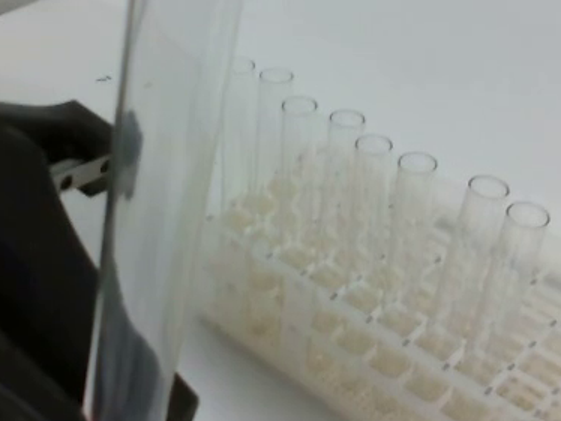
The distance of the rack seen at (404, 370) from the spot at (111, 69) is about 354 mm.
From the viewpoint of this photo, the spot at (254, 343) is 457 mm away.
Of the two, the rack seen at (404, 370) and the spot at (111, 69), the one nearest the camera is the rack seen at (404, 370).
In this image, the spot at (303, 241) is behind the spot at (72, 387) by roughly 277 mm.
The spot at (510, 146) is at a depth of 561 mm.
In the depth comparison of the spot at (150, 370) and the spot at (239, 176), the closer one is the spot at (150, 370).
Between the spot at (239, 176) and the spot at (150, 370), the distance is 309 mm.
